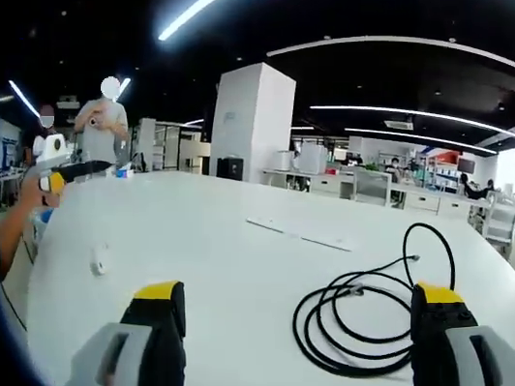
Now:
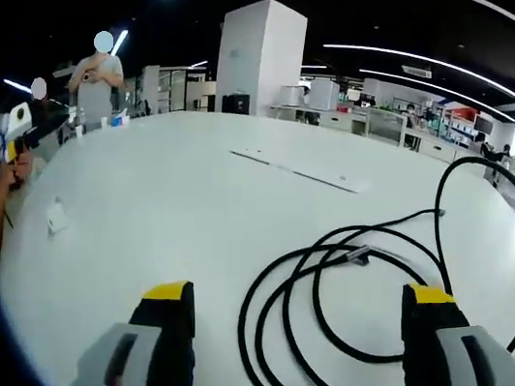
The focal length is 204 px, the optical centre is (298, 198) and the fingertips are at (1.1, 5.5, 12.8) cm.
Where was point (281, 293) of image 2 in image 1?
[313, 313]
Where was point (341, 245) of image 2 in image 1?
[344, 285]
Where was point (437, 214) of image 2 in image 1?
[411, 259]
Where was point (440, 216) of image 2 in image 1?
[415, 260]
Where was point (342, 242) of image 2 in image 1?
[345, 283]
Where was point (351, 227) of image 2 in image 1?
[350, 273]
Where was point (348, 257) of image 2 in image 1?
[351, 291]
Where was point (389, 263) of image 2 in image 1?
[379, 293]
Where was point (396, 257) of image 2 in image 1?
[383, 290]
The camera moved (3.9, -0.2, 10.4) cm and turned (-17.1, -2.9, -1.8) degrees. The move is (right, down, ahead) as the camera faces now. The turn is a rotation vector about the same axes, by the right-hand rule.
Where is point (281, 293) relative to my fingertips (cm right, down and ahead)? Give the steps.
Same point in image 1: (313, 313)
Lens distortion: too large to triangulate
Depth ≈ 13.8 cm
Right of the camera ≈ -1.3 cm
Down from the camera ≈ 6.9 cm
From the fingertips = (right, down, depth) - fingertips = (-1.3, 6.9, 13.8) - (1.1, 5.5, 12.8) = (-2.4, 1.4, 1.0) cm
Between the fingers? maybe
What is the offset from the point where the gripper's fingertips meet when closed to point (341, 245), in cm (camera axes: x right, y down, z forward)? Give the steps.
Same point in image 1: (344, 285)
Lens distortion: too large to triangulate
Depth ≈ 18.8 cm
Right of the camera ≈ 4.1 cm
Down from the camera ≈ 4.4 cm
From the fingertips = (right, down, depth) - fingertips = (4.1, 4.4, 18.8) - (1.1, 5.5, 12.8) = (3.0, -1.1, 6.0) cm
Between the fingers? no
